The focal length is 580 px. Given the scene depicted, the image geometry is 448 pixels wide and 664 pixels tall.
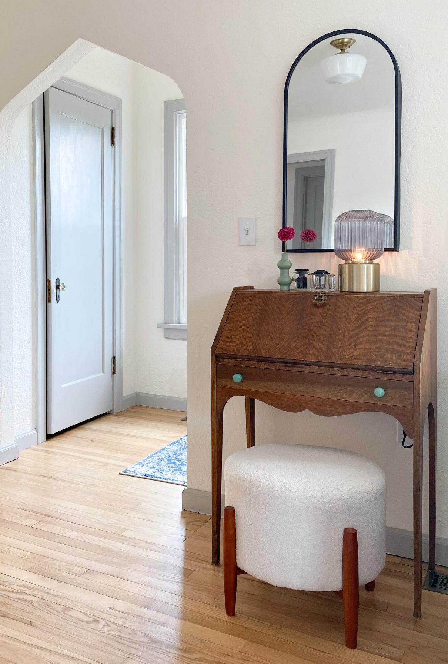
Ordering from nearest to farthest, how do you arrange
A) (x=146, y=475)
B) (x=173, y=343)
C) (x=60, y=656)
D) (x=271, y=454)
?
1. (x=60, y=656)
2. (x=271, y=454)
3. (x=146, y=475)
4. (x=173, y=343)

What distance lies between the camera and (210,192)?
2583 millimetres

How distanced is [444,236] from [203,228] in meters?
1.02

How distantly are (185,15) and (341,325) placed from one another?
156 cm

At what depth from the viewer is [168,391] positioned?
4.52 m

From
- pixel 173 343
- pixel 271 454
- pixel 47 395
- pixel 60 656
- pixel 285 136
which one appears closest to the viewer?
pixel 60 656

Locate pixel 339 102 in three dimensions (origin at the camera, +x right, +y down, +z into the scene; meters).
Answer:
(0.45, -0.90, 2.28)

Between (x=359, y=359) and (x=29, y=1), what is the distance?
2.48 metres

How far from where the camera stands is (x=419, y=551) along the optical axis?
1.84 metres

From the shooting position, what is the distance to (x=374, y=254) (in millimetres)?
2142

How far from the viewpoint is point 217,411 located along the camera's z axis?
2174 mm

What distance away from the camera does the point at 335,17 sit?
2258 millimetres

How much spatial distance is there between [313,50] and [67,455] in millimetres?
2498

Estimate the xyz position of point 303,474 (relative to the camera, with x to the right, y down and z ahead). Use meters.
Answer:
(0.25, 0.44, 1.82)

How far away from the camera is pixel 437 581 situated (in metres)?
2.13

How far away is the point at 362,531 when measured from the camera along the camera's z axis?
5.88 ft

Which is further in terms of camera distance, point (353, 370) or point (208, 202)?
point (208, 202)

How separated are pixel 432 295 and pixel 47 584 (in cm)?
170

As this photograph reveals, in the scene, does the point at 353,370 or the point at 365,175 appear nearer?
the point at 353,370

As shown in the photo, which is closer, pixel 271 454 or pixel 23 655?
pixel 23 655

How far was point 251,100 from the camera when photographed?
245 cm

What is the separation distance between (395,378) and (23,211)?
2476 millimetres

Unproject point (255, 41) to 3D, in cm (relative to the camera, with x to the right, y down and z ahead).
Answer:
(13, -120, 241)
